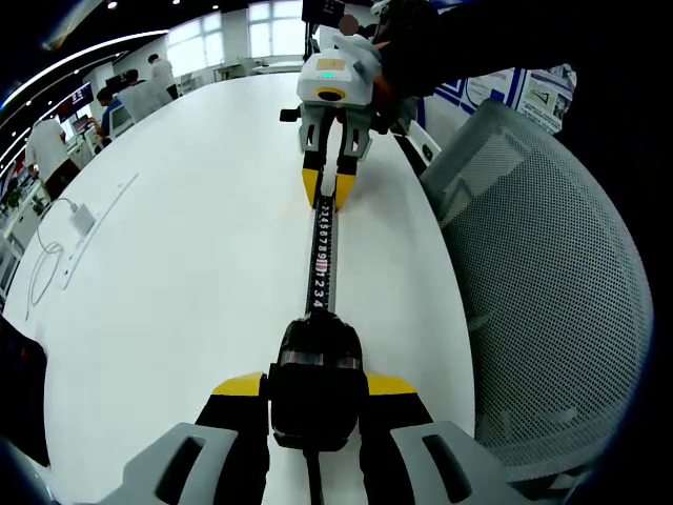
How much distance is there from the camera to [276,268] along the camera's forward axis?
0.223 m

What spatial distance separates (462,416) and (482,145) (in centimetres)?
34.8

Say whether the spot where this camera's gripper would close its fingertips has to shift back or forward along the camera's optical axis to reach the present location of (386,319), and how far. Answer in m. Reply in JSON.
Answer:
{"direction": "forward", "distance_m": 0.082}

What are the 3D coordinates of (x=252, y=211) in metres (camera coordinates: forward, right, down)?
(0.269, -0.091, -0.069)

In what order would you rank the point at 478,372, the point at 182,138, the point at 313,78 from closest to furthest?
the point at 313,78
the point at 478,372
the point at 182,138

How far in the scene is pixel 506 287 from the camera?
18.2cm

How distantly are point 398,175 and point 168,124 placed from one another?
82.6 cm

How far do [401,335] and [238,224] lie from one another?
220 mm

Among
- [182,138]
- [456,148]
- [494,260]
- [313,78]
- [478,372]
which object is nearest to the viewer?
[313,78]

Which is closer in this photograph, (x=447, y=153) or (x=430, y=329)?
(x=430, y=329)

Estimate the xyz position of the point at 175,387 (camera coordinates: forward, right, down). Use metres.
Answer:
(0.147, -0.136, 0.111)

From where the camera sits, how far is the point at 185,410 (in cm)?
13.7

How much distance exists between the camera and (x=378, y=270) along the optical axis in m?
0.226

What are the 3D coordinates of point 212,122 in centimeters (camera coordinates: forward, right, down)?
(49.4, -32.5, -41.9)

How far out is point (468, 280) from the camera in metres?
0.239

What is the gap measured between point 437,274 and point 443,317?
52 millimetres

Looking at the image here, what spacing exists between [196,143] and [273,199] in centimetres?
33.7

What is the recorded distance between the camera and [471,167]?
257mm

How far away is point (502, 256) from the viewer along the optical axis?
0.196m

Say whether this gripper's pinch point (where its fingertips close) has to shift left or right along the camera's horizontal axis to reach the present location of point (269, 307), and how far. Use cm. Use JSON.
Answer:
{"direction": "left", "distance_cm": 5.4}

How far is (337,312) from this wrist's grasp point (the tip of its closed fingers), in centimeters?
8.5

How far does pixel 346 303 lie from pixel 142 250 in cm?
27.5

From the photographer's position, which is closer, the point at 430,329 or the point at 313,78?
the point at 313,78

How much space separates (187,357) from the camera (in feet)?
0.543

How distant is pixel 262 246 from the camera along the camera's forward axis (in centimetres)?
23.8

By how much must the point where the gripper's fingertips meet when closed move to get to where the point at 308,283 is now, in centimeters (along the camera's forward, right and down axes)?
(9.6, -1.8, -4.2)

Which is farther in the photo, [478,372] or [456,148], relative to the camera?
[456,148]
